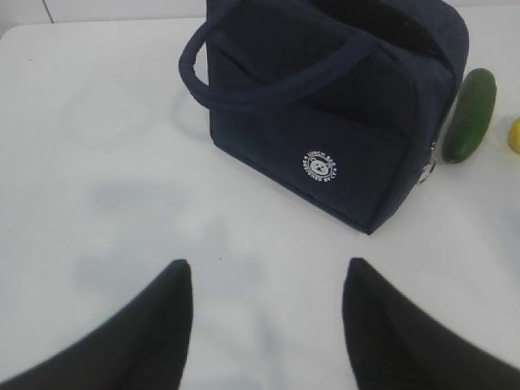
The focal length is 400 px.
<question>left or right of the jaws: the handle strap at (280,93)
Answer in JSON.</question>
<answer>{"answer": "right"}</answer>
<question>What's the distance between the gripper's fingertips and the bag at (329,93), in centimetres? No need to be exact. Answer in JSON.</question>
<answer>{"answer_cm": 22}</answer>
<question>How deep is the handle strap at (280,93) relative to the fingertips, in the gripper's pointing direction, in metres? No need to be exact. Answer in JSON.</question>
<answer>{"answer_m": 0.16}</answer>
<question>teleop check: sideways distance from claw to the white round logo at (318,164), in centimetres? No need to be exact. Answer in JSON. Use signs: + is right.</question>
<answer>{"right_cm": 5}</answer>
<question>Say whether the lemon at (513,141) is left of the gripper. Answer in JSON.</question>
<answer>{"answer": false}</answer>
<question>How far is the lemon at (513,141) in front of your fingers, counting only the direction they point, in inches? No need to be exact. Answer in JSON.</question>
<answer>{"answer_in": 13}</answer>
